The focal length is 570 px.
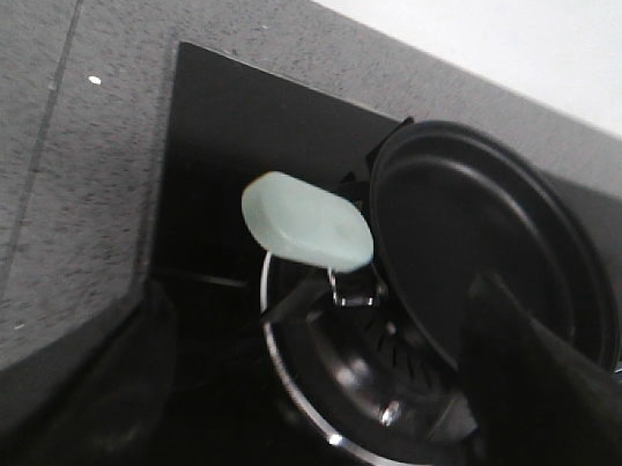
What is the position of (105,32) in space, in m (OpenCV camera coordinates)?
(-0.129, -0.126, 0.359)

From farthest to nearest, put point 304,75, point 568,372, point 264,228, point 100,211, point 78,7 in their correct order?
point 304,75
point 78,7
point 100,211
point 264,228
point 568,372

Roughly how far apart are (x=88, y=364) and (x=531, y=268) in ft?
1.015

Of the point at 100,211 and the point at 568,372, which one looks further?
the point at 100,211

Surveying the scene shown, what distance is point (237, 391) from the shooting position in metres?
0.290

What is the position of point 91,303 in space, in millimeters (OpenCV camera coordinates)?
(-105, 33, 280)

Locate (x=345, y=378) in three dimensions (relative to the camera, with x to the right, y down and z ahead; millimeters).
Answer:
(18, 77, 304)

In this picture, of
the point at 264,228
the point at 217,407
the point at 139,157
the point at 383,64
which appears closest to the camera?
the point at 264,228

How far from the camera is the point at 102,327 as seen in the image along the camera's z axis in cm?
9.1

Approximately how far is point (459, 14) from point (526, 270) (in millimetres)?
264

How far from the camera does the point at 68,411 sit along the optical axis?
73 millimetres

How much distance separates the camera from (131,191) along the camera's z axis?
1.040 ft

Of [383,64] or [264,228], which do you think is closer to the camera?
[264,228]

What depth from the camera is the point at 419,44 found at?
524 millimetres

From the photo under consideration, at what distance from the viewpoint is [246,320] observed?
0.310 m

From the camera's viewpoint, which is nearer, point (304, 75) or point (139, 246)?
point (139, 246)

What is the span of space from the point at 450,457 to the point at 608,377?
0.260 meters

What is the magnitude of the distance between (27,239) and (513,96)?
0.478m

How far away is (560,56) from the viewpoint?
0.536 meters

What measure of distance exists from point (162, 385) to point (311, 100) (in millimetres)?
344

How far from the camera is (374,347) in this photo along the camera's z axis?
0.969ft

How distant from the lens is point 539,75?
0.561m

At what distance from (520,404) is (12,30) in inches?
13.49
